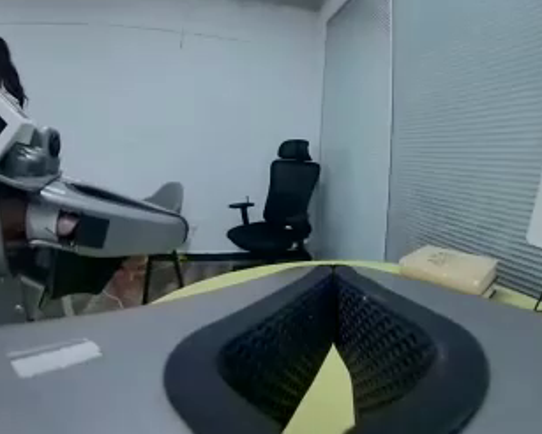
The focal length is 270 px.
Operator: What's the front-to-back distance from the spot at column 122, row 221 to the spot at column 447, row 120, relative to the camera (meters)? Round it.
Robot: 0.7 metres
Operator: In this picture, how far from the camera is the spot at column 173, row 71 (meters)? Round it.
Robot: 2.2 metres
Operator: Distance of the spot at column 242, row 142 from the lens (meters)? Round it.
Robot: 2.4 metres
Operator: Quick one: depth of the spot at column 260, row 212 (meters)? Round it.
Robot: 2.6 metres
